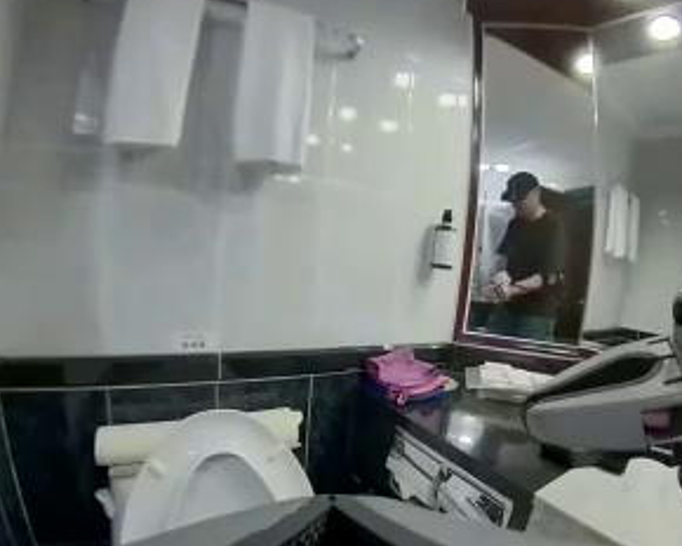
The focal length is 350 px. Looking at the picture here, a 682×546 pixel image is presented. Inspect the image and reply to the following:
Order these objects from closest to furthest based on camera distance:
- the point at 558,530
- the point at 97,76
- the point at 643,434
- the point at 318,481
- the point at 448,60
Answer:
the point at 643,434 → the point at 558,530 → the point at 97,76 → the point at 318,481 → the point at 448,60

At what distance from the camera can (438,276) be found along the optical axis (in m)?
1.02

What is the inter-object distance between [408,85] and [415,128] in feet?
0.40

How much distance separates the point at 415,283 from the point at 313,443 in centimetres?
51.7

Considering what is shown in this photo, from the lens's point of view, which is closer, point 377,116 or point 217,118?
point 217,118

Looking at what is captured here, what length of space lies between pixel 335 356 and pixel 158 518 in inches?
21.12

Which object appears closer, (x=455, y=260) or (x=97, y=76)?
(x=97, y=76)

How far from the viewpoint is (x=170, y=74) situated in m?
0.57

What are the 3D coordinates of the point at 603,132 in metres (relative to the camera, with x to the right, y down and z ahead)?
(0.805, -0.451, 0.941)

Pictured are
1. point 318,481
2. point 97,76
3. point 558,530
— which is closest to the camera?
point 558,530

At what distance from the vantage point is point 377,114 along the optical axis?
889 millimetres

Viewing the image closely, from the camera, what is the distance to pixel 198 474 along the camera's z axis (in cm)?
52.1

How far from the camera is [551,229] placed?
1006 mm

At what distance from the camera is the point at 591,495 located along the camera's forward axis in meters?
0.42

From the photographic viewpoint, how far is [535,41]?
1003 millimetres

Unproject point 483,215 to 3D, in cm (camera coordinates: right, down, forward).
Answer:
(44.0, -18.4, 106.7)

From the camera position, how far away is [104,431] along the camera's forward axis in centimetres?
56.5

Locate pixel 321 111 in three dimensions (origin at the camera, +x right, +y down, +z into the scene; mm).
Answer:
(-45, -382, 813)

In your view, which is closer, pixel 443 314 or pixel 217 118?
pixel 217 118

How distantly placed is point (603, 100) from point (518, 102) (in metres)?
0.27

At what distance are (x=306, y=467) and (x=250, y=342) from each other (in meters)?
0.39

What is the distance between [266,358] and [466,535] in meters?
0.75

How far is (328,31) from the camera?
2.528 ft
